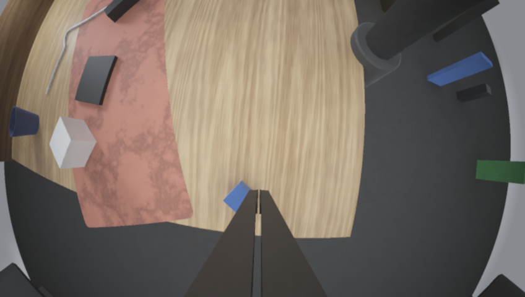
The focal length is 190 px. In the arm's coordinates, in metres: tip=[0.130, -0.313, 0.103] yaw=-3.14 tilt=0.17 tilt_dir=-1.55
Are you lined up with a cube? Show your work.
Cube: pixel (236, 195)
Going straight down, the gripper lands at: (259, 175)
Offset right in the image ≈ -0.026 m
Offset up in the image ≈ -0.021 m
Image right, in the arm's axes = (cos(yaw), sin(yaw)) = (cos(-3.14), sin(-3.14)) = (-1.000, -0.002)
Image up, in the arm's axes = (-sin(yaw), cos(yaw)) = (0.002, -1.000)
Move = offset right × image right + offset up × image up = -0.026 × (-1.000, -0.002) + (-0.021) × (0.002, -1.000) = (0.026, 0.021) m
Target = tip + move = (0.130, -0.313) + (0.026, 0.021) = (0.156, -0.292) m
Length of the move = √(0.026² + 0.021²) = 0.033 m
Lined up (within 0.02 m)? 0.033 ≥ 0.02, so no
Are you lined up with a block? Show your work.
Block: pixel (72, 143)
Going straight down, the gripper lands at: (259, 175)
Offset right in the image ≈ -0.282 m
Offset up in the image ≈ 0.033 m
Image right, in the arm's axes = (cos(yaw), sin(yaw)) = (cos(-3.14), sin(-3.14)) = (-1.000, -0.002)
Image up, in the arm's axes = (-sin(yaw), cos(yaw)) = (0.002, -1.000)
Move = offset right × image right + offset up × image up = -0.282 × (-1.000, -0.002) + 0.033 × (0.002, -1.000) = (0.282, -0.032) m
Target = tip + move = (0.130, -0.313) + (0.282, -0.032) = (0.412, -0.345) m
Length of the move = √(0.282² + (-0.032)²) = 0.284 m
Lined up (within 0.02 m)? 0.284 ≥ 0.02, so no
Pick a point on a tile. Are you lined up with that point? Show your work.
Tile: pixel (95, 79)
Going straight down, the gripper lands at: (259, 175)
Offset right in the image ≈ -0.296 m
Offset up in the image ≈ 0.148 m
Image right, in the arm's axes = (cos(yaw), sin(yaw)) = (cos(-3.14), sin(-3.14)) = (-1.000, -0.002)
Image up, in the arm's axes = (-sin(yaw), cos(yaw)) = (0.002, -1.000)
Move = offset right × image right + offset up × image up = -0.296 × (-1.000, -0.002) + 0.148 × (0.002, -1.000) = (0.296, -0.147) m
Target = tip + move = (0.130, -0.313) + (0.296, -0.147) = (0.426, -0.460) m
Length of the move = √(0.296² + (-0.147)²) = 0.330 m
Lined up (within 0.02 m)? 0.330 ≥ 0.02, so no
